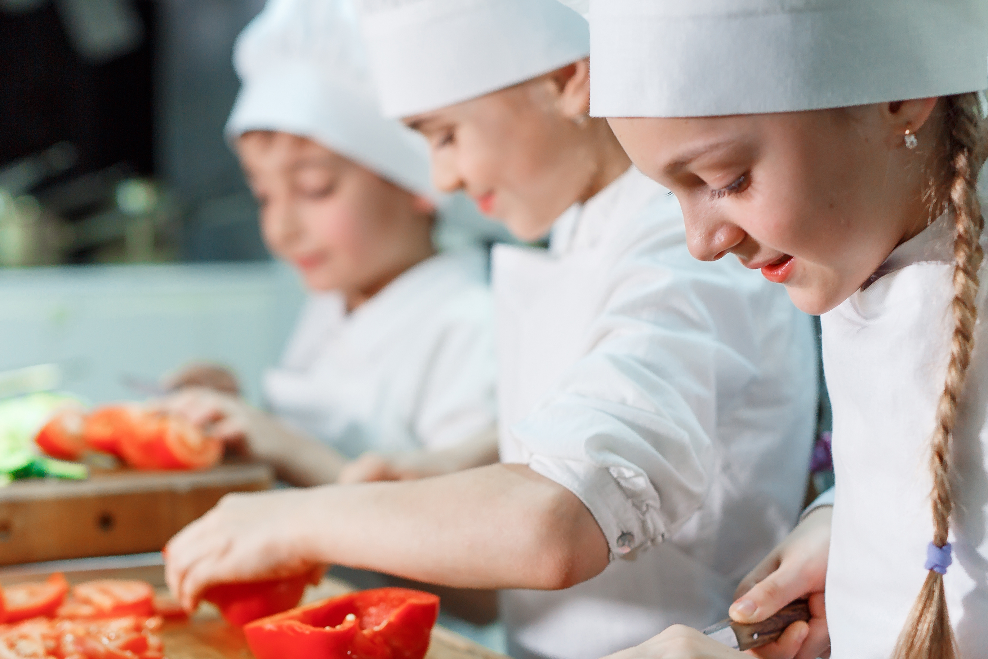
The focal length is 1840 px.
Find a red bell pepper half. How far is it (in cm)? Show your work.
Position in the image: (347, 635)
Opposite edges: (250, 646), (435, 621)
Apparent span = √((435 - 250)² + (646 - 621)²) = 187 px
True span ≈ 10.6 cm
Distance = focal length · true span / apparent span = 1840 · 10.6 / 187 = 104.3 cm
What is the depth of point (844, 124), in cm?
85.6
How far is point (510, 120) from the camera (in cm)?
121.3
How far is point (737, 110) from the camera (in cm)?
85.6
